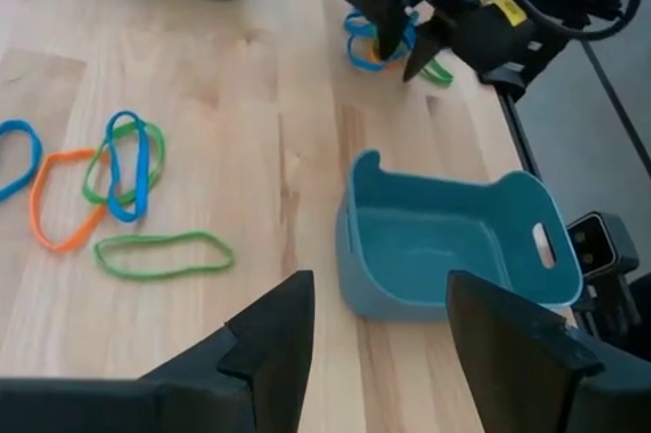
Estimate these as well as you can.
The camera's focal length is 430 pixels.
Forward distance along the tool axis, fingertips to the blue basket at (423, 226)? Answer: Estimated 0.211m.
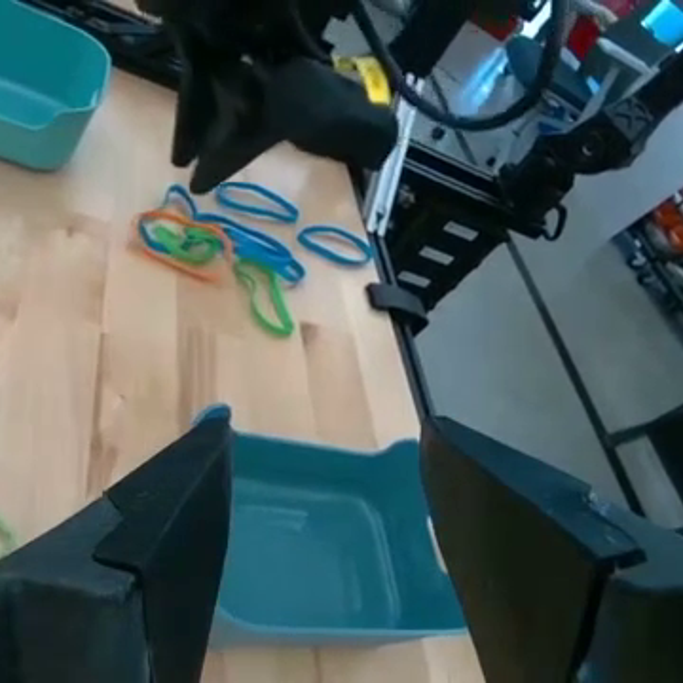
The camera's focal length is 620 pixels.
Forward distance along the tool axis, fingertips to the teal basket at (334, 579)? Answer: Estimated 0.172m.
